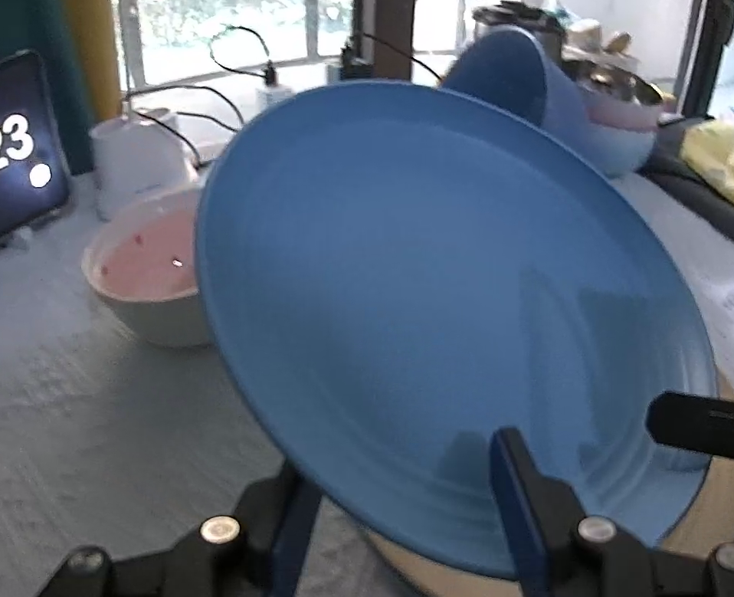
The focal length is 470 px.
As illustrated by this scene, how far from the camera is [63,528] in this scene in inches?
6.51

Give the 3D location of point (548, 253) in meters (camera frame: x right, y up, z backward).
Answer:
(0.073, 0.019, -0.179)

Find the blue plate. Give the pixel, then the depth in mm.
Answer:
(447, 306), 151 mm

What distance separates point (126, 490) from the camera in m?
0.186

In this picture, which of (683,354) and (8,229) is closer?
(683,354)

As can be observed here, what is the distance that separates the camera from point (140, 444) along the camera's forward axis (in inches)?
8.11

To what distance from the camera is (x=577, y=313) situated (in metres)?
0.167

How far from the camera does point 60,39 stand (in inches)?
13.04

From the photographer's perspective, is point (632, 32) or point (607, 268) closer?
point (607, 268)

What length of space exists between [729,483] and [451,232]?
0.159 meters

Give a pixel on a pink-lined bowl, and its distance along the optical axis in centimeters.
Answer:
(144, 275), 28.0 centimeters

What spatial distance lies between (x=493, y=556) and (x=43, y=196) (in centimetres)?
45.5

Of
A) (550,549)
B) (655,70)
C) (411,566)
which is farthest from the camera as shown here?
(655,70)

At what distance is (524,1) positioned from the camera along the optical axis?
6.140ft

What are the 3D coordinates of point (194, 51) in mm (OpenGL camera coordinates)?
(-741, 1039, -1691)

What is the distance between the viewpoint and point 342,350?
0.410 ft

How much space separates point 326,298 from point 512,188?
104mm

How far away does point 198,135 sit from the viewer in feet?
1.611

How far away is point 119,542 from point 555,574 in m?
0.183
